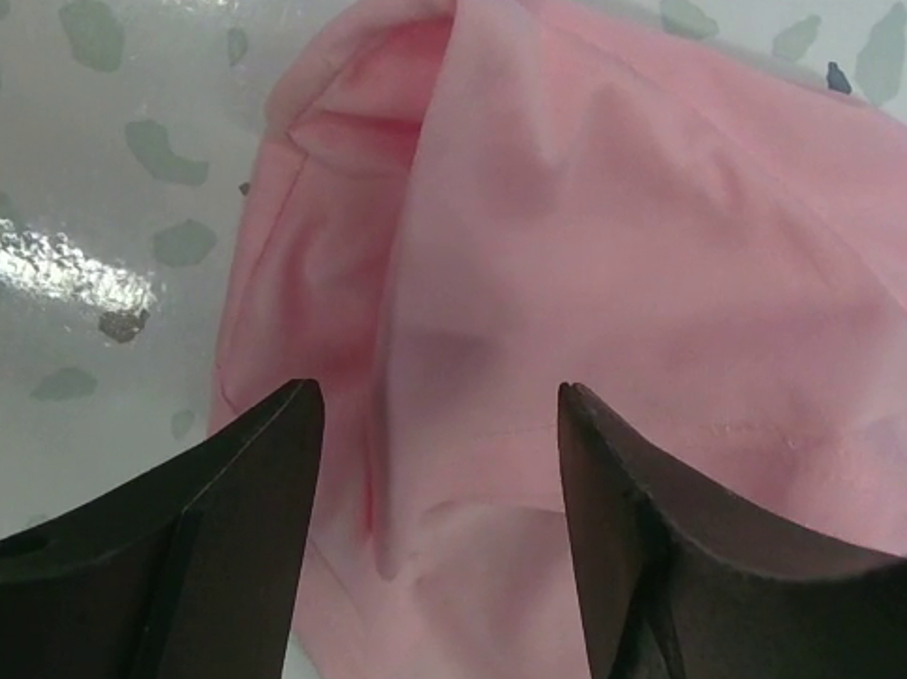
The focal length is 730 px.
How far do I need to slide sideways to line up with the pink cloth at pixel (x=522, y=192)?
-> 1.8 cm right.
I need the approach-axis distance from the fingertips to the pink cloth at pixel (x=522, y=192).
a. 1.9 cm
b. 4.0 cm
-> b
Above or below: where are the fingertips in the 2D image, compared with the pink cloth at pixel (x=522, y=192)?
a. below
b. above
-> a
